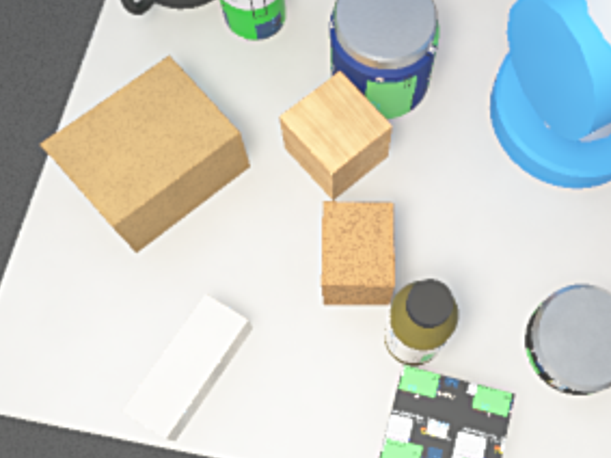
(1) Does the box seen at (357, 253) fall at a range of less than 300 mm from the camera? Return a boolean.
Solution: False
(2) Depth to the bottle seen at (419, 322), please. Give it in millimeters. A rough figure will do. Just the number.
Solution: 485
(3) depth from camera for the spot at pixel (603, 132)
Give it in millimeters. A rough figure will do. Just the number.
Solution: 604
